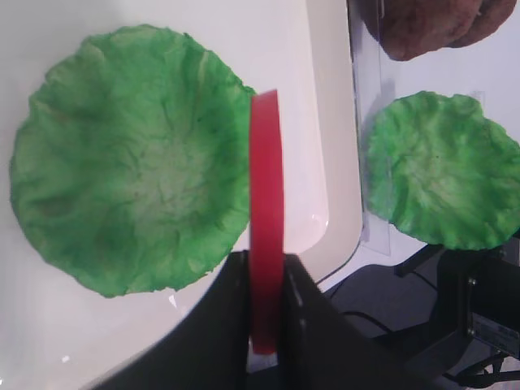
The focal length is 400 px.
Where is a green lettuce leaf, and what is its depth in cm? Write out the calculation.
Pixel: (131, 166)
Opposite edges: (125, 293), (136, 27)
Span in the image = √((136 − 125)² + (293 − 27)²) = 266 px
Real span ≈ 11.8 cm
Distance from the camera = focal length × real span / span in the image = 400 × 11.8 / 266 = 17.7 cm
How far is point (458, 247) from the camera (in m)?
0.297
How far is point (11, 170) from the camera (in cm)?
15.1
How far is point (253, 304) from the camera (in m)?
0.098
